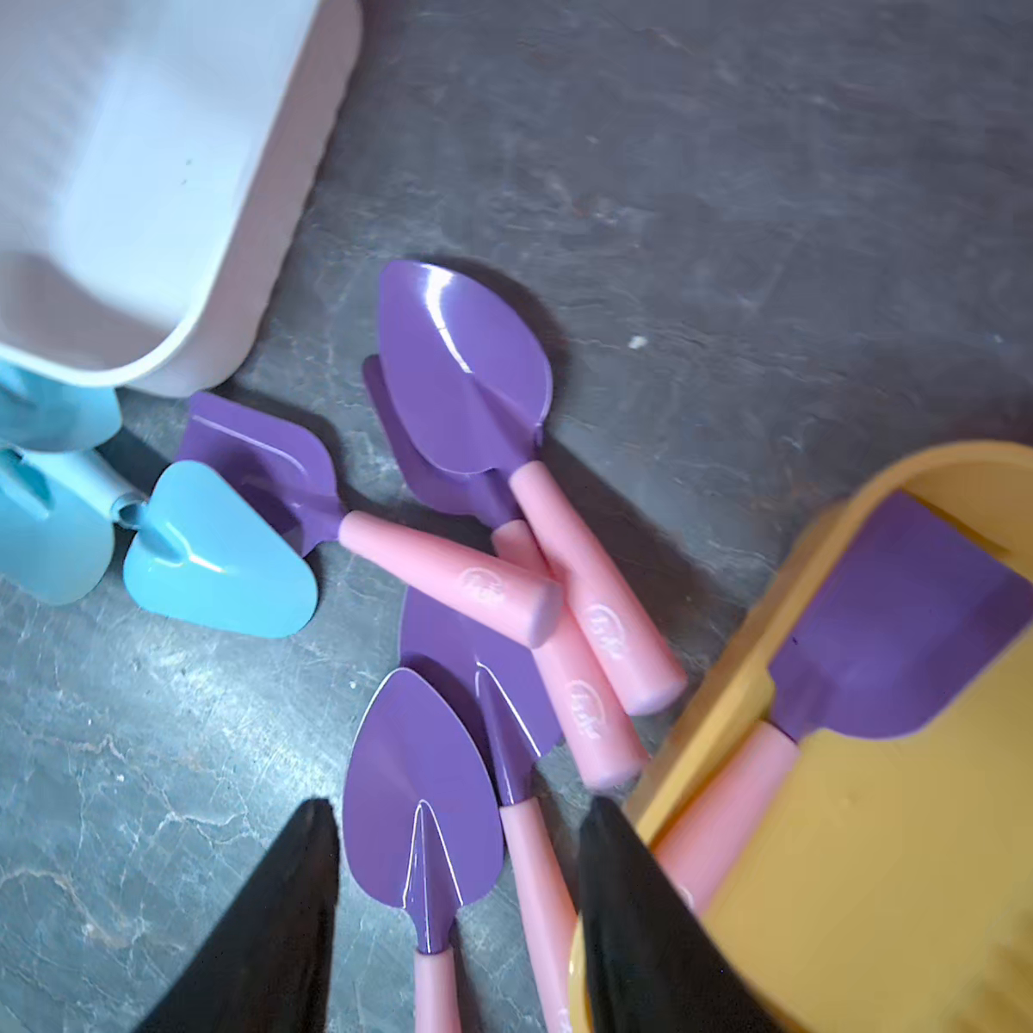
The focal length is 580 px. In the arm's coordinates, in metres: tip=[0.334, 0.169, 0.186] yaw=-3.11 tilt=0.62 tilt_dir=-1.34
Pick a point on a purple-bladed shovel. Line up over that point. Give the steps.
Purple-bladed shovel: at (418, 801)
Where the gripper would land: (506, 681)
Offset right in the image ≈ -0.041 m
Offset up in the image ≈ -0.052 m
Image right, in the arm's axes = (cos(yaw), sin(yaw)) = (cos(-3.11), sin(-3.11)) = (-1.000, -0.032)
Image up, in the arm's axes = (-sin(yaw), cos(yaw)) = (0.032, -1.000)
Move = offset right * image right + offset up * image up = -0.041 * (-1.000, -0.032) + (-0.052) * (0.032, -1.000) = (0.039, 0.053) m
Target = tip + move = (0.334, 0.169) + (0.039, 0.053) = (0.373, 0.222) m
Distance to move = sqrt(0.039^2 + 0.053^2) = 0.066 m
Lined up before the move (within 0.02 m)? 0.066 >= 0.02, so no
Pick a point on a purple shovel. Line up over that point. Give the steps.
Purple shovel: at (481, 672)
Where the gripper would land: (506, 681)
Offset right in the image ≈ -0.011 m
Offset up in the image ≈ 0.003 m
Image right, in the arm's axes = (cos(yaw), sin(yaw)) = (cos(-3.11), sin(-3.11)) = (-1.000, -0.032)
Image up, in the arm's axes = (-sin(yaw), cos(yaw)) = (0.032, -1.000)
Move = offset right * image right + offset up * image up = -0.011 * (-1.000, -0.032) + 0.003 * (0.032, -1.000) = (0.011, -0.003) m
Target = tip + move = (0.334, 0.169) + (0.011, -0.003) = (0.345, 0.166) m
Distance to move = sqrt(0.011^2 + (-0.003)^2) = 0.011 m
Lined up before the move (within 0.02 m)? 0.011 < 0.02, so yes
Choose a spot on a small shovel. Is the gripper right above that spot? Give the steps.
Small shovel: at (269, 457)
Where the gripper would land: (506, 681)
Offset right in the image ≈ -0.117 m
Offset up in the image ≈ 0.099 m
Image right, in the arm's axes = (cos(yaw), sin(yaw)) = (cos(-3.11), sin(-3.11)) = (-1.000, -0.032)
Image up, in the arm's axes = (-sin(yaw), cos(yaw)) = (0.032, -1.000)
Move = offset right * image right + offset up * image up = -0.117 * (-1.000, -0.032) + 0.099 * (0.032, -1.000) = (0.120, -0.095) m
Target = tip + move = (0.334, 0.169) + (0.120, -0.095) = (0.454, 0.074) m
Distance to move = sqrt(0.120^2 + (-0.095)^2) = 0.153 m
Lined up (within 0.02 m)? 0.153 >= 0.02, so no
